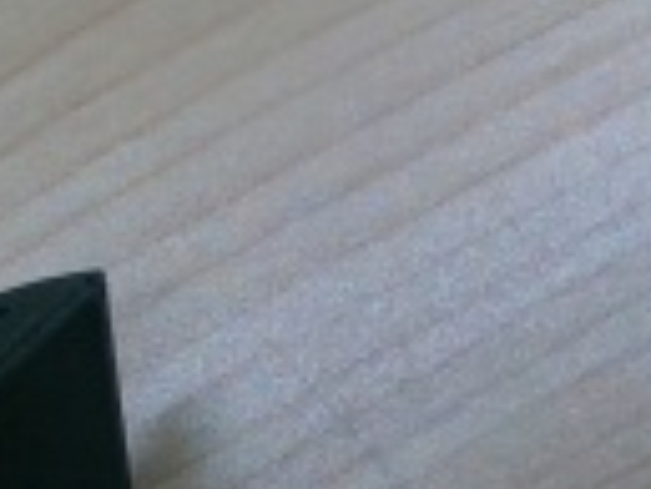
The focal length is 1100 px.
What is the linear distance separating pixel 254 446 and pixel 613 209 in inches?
1.72

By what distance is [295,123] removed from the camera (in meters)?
0.121

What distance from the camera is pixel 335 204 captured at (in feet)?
0.380

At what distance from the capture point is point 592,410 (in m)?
0.103

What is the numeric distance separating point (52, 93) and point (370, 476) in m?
0.056

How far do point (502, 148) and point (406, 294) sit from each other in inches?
0.78

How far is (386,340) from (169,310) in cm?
2.2

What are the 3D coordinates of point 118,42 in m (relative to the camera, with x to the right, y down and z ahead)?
(-0.023, -0.023, 0.128)

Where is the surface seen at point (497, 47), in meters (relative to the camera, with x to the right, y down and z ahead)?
(0.020, -0.022, 0.123)

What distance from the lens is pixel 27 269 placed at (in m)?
0.116

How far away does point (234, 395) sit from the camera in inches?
4.24

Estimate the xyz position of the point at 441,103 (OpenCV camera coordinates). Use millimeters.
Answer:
(13, -15, 120)

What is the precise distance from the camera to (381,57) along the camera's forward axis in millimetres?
124

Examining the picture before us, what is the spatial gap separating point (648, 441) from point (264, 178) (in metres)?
0.048

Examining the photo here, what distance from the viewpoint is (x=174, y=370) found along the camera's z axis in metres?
0.109

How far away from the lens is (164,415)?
107 millimetres

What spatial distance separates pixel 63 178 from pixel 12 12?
0.94 inches

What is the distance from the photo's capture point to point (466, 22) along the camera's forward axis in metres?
0.125
